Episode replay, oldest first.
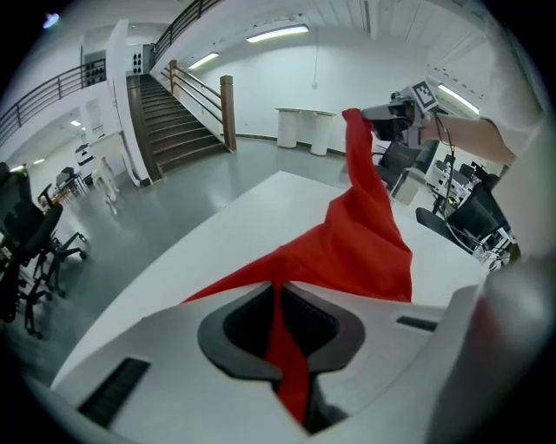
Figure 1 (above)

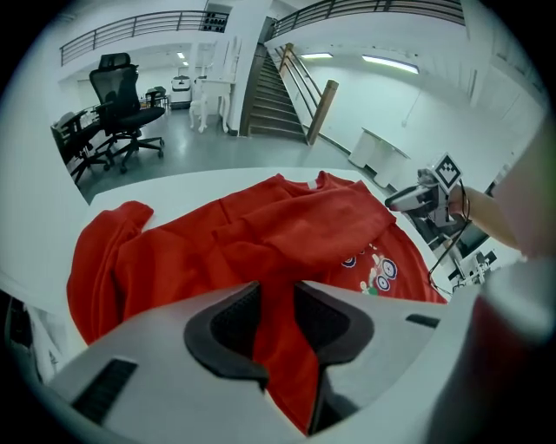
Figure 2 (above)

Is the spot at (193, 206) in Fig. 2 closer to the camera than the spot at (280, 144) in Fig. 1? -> yes
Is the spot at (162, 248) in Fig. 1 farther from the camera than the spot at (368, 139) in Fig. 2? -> no
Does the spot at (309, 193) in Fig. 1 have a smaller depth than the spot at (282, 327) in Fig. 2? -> no
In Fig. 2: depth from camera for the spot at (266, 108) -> 1976mm
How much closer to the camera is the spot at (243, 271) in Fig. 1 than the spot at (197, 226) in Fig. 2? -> 25mm
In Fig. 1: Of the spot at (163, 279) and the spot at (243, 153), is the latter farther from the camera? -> yes
